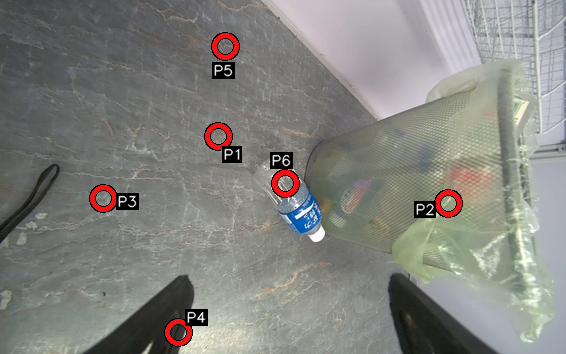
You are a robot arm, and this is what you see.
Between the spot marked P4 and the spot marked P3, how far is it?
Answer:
20 cm.
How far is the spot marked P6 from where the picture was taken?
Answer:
31 cm.
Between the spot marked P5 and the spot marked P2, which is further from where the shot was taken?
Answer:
The spot marked P5.
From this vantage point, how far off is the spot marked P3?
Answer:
22 cm.
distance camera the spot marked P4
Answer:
9 cm.
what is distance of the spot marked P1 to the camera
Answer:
30 cm.
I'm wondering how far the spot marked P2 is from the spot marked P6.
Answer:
20 cm.
